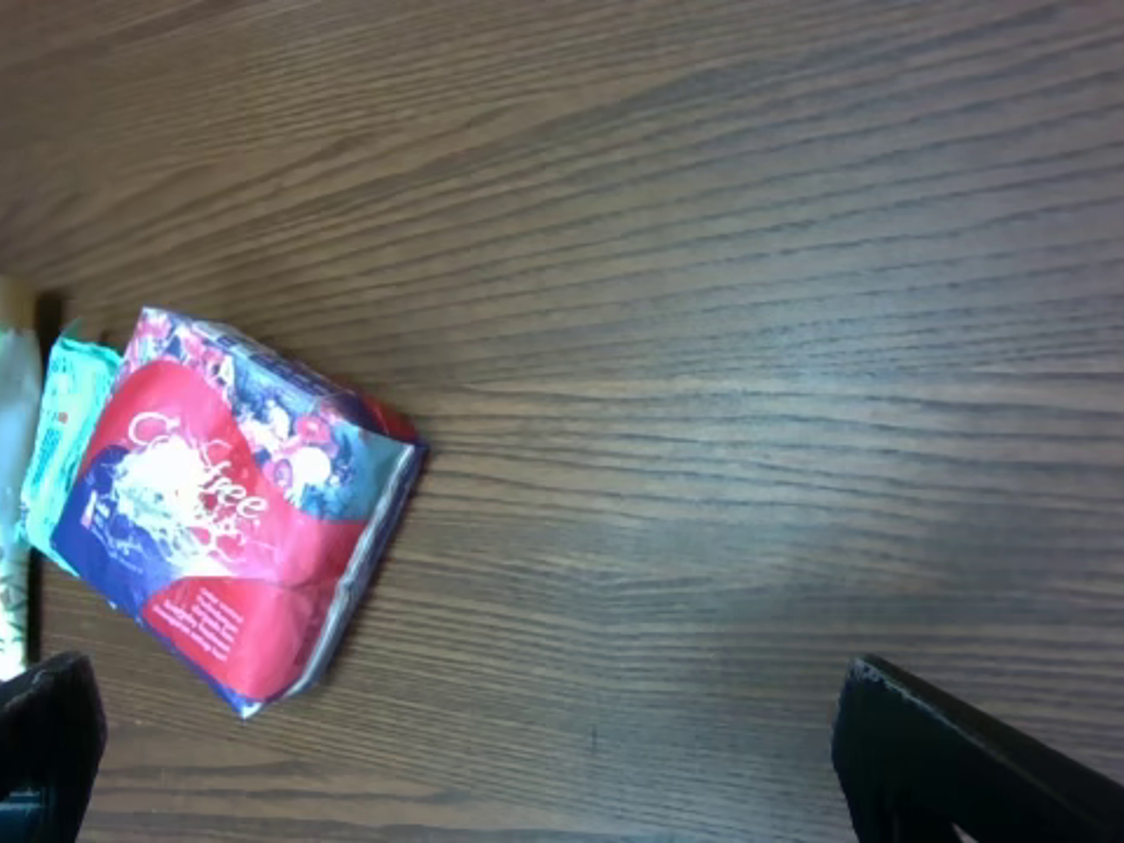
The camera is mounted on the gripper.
Say the packet near (249, 467) is blown leftward. Does it drift toward the edge or the middle of the image?
Answer: the edge
If I flick the packet near (249, 467) sideways toward whichever left-or-right border of the image is closest, does it go right or left?
Answer: left
